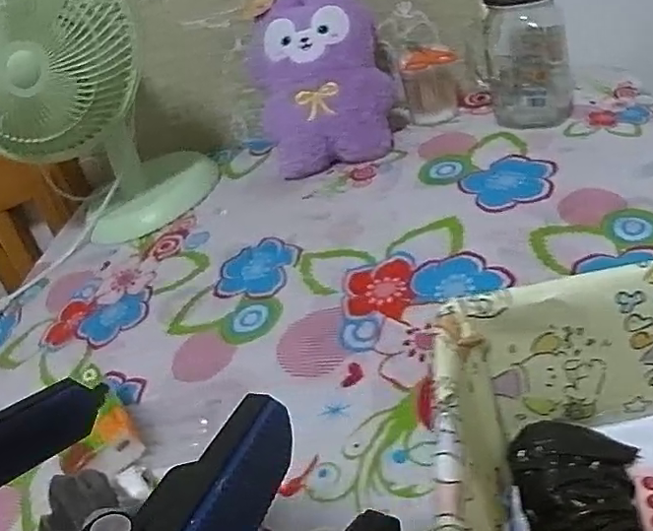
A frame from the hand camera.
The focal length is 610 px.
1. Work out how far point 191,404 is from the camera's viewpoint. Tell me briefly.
About 0.383 meters from the camera.
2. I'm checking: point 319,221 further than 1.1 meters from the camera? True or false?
false
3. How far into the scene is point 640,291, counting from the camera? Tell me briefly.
Looks like 0.211 meters.
